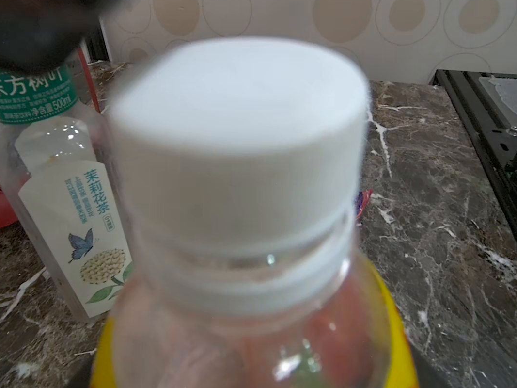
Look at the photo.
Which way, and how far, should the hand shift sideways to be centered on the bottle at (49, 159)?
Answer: Left 0.109 metres.
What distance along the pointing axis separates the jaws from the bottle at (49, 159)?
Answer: 0.090 metres.
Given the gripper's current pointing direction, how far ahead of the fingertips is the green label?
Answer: 0.093 metres.
